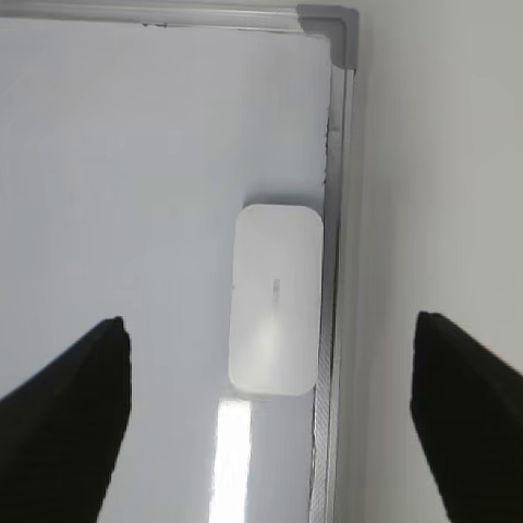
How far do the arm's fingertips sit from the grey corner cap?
0.341 m
